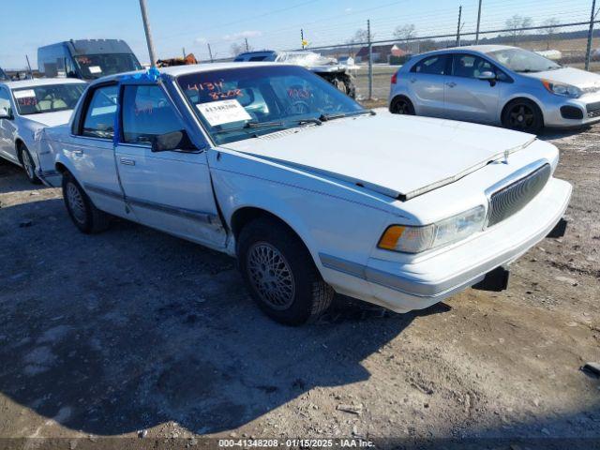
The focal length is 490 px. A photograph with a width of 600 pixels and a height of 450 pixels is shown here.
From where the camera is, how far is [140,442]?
94.5 inches

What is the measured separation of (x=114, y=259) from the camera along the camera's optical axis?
4.67 meters

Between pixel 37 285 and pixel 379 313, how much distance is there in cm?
295

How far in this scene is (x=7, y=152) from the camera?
874 cm

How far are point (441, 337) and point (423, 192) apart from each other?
1.02 meters

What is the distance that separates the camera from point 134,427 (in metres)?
2.49

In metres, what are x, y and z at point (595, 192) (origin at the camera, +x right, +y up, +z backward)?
(3.14, 0.34, -5.20)

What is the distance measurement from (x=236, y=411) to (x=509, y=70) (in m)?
7.74

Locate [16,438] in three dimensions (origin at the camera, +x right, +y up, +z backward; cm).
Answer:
(-146, -110, -252)

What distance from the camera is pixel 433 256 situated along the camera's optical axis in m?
2.43

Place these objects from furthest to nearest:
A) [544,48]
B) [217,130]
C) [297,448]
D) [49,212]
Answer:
1. [544,48]
2. [49,212]
3. [217,130]
4. [297,448]

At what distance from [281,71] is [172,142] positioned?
1310mm

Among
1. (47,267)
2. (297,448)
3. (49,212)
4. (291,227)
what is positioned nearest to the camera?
(297,448)

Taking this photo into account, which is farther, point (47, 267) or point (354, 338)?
point (47, 267)

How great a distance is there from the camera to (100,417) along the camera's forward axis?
2582mm

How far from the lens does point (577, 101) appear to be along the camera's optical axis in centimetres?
767

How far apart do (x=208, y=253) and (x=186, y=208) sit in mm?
923

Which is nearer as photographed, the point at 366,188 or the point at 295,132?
the point at 366,188

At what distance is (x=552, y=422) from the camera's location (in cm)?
229

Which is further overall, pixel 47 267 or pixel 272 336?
pixel 47 267

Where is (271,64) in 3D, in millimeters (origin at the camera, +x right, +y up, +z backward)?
(-247, 1390, -4234)

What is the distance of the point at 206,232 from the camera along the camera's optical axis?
3.62m

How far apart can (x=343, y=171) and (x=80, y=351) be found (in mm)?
2075
